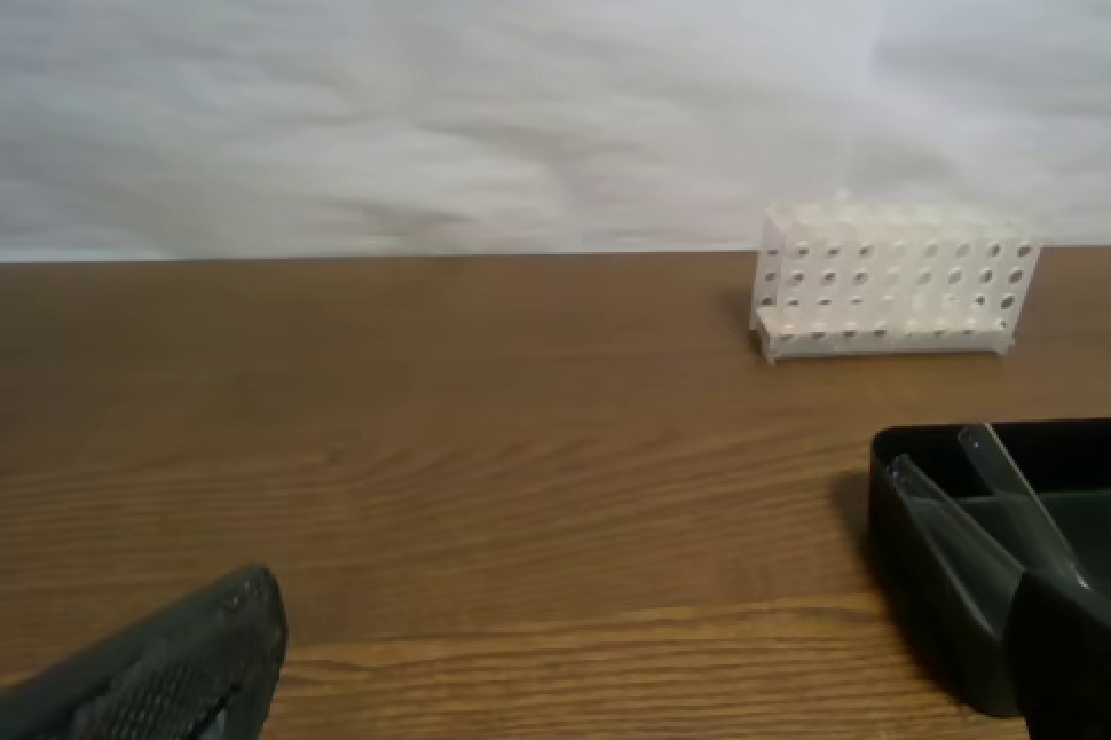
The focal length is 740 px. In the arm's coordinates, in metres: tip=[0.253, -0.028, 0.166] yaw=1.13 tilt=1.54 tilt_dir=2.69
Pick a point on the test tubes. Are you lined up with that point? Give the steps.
Test tubes: at (1018, 498)
Going straight down, the gripper lands: below the image
Error right in the image ~ 0.187 m
Error up in the image ~ 0.235 m
Image right, in the arm's axes = (cos(yaw), sin(yaw)) = (cos(1.13), sin(1.13)) = (0.427, 0.904)
Image up, in the arm's axes = (-sin(yaw), cos(yaw)) = (-0.904, 0.427)
Move = error right * image right + error up * image up = 0.187 * (0.427, 0.904) + 0.235 * (-0.904, 0.427) = (-0.133, 0.269) m
Goal = tip + move = (0.253, -0.028) + (-0.133, 0.269) = (0.120, 0.241) m
Distance to move = sqrt((-0.133)**2 + 0.269**2) = 0.300 m
Lined up (within 0.02 m)? 0.300 >= 0.02, so no
